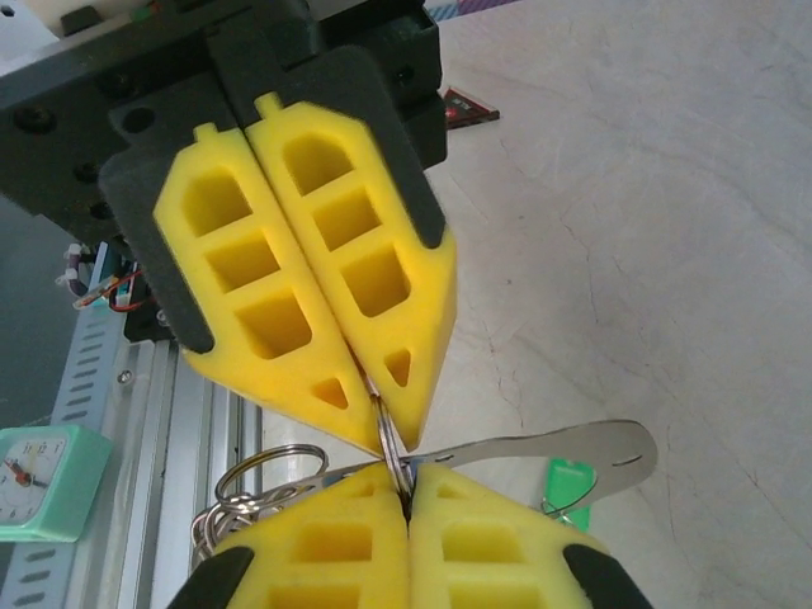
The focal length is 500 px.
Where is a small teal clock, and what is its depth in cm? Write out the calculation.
Position in the image: (52, 466)
Edge pixels: (55, 425), (55, 541)
Size in pixels = 541 - 425 = 116 px
Physical size ≈ 6.4 cm
Depth = focal length * physical size / size in pixels = 500 * 6.4 / 116 = 27.6 cm
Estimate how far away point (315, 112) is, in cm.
8.8
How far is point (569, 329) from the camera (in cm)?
31.0
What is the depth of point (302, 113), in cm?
8.8
